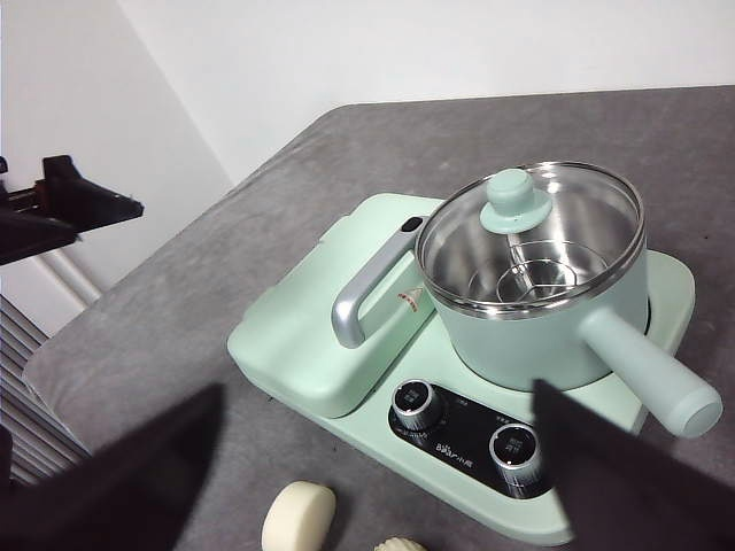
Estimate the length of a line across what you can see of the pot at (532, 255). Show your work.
True size ≈ 17.4 cm
Opposite edges: (519, 389), (579, 163)
Size in the image = √((579 - 519)² + (389 - 163)²) = 234 px
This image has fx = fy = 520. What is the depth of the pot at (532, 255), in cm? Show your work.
Distance from the camera = focal length × true size / size in the image = 520 × 17.4 / 234 = 38.7 cm
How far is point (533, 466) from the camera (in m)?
0.318
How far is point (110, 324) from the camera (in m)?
0.792
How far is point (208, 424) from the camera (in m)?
0.111
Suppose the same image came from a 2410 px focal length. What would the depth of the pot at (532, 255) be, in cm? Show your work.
Distance from the camera = focal length × true size / size in the image = 2410 × 17.4 / 234 = 179.2 cm
